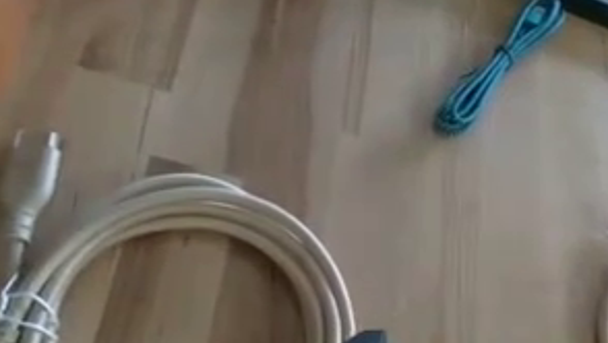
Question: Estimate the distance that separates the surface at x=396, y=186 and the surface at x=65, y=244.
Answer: 6.6 in

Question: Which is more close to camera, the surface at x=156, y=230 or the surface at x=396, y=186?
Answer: The surface at x=156, y=230

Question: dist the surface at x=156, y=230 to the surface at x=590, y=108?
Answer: 12.1 in

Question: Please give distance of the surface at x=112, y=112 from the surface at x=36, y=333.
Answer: 4.8 in

